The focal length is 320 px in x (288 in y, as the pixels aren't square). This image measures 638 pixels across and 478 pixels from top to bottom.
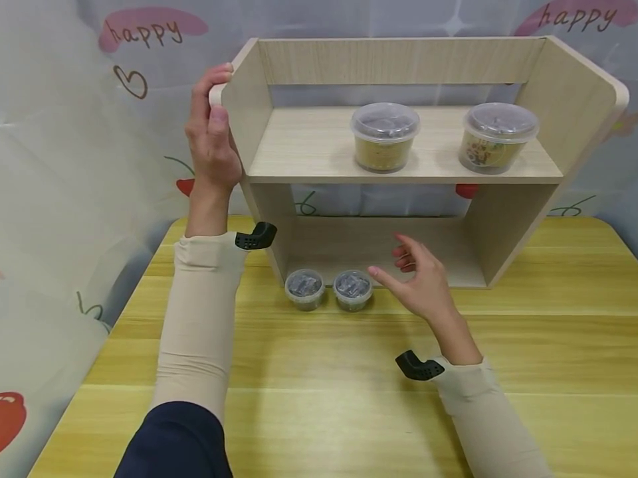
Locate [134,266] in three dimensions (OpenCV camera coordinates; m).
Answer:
(-0.380, 0.064, 0.693)

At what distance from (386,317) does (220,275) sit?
318 millimetres

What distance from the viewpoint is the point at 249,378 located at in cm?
51.3

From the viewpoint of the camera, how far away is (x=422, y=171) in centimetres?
38.2

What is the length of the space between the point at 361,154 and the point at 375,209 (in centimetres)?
35.6

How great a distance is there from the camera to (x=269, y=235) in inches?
16.09

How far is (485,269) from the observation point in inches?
22.75

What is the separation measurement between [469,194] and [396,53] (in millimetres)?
360

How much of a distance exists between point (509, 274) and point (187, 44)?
0.750m

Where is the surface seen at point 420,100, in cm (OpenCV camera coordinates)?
(16.2, -24.5, 49.5)

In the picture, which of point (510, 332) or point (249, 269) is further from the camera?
point (249, 269)

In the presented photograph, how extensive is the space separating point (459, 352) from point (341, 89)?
1.461 ft

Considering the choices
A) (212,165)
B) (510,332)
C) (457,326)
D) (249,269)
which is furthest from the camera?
(249,269)

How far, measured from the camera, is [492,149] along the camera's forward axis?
1.103ft

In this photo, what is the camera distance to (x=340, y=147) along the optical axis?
42.9 centimetres

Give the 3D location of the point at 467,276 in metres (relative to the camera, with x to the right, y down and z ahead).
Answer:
(0.286, 0.081, 0.591)

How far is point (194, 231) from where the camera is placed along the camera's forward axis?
0.369m

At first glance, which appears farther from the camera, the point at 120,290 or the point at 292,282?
the point at 120,290

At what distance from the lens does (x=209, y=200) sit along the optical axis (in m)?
0.365

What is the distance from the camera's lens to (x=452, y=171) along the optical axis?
1.250ft

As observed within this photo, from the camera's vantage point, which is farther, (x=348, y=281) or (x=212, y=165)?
(x=348, y=281)

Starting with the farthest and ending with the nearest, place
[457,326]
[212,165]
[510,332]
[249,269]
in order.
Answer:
1. [249,269]
2. [510,332]
3. [457,326]
4. [212,165]

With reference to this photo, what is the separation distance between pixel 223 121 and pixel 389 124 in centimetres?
17.5
